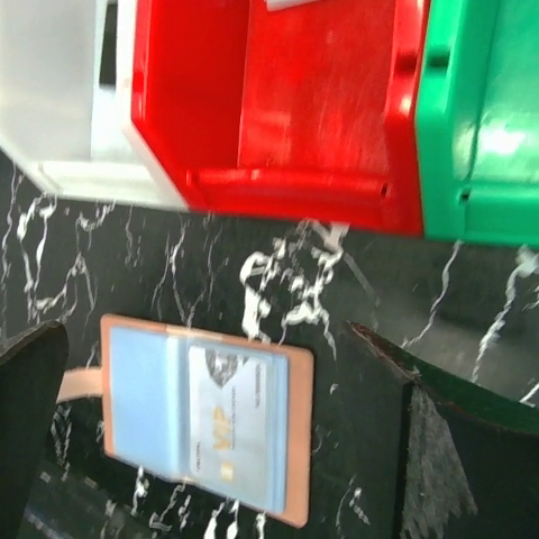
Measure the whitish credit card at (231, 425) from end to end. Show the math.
True span ≈ 9.1 cm
Opposite edges: (230, 350), (232, 496)
Span in the image = √((232 - 230)² + (496 - 350)²) = 146 px
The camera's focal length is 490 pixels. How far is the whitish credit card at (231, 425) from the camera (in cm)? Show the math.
Distance = focal length × true span / span in the image = 490 × 9.1 / 146 = 30.5 cm
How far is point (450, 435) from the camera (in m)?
0.073
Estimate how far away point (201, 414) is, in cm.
30.0
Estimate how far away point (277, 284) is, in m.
0.274
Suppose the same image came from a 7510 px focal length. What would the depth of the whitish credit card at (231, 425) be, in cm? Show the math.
Distance = focal length × true span / span in the image = 7510 × 9.1 / 146 = 468.1 cm
